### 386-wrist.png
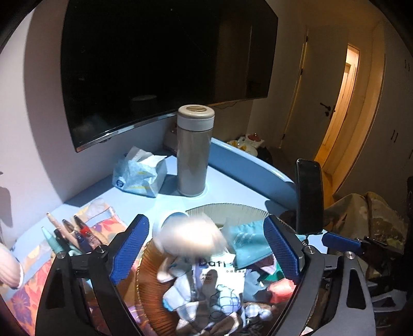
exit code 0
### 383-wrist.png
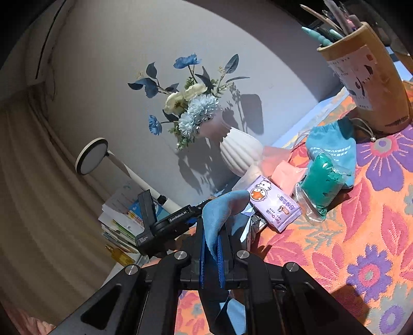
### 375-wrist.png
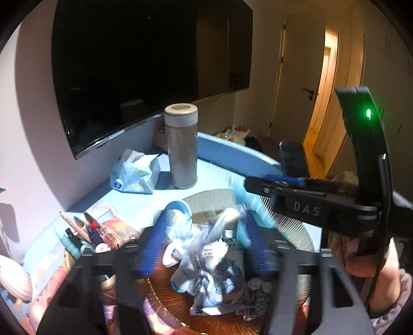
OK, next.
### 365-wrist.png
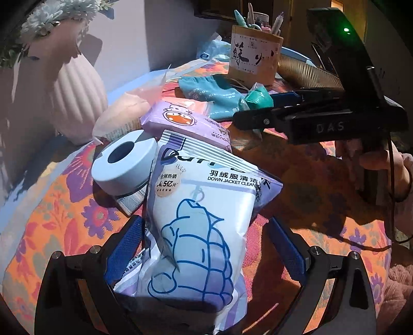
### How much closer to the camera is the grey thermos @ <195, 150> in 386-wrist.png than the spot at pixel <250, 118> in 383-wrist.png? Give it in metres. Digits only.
0.107

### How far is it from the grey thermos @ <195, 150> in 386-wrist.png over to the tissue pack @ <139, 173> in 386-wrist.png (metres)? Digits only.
0.146

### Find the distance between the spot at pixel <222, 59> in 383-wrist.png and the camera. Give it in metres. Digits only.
0.330

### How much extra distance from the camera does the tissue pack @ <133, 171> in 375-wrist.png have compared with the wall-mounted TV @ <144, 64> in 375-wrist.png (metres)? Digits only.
0.099

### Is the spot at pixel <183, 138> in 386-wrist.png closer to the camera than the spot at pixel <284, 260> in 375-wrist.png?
nope

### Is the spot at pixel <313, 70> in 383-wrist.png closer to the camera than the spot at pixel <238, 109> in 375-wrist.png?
yep

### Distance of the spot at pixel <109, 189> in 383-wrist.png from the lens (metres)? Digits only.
0.771

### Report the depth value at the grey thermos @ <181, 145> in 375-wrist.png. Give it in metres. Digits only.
0.327

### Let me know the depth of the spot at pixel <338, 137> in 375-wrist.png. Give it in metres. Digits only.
1.546

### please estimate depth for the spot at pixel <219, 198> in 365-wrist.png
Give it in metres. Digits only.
0.076

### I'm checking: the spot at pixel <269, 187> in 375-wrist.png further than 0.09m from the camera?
yep

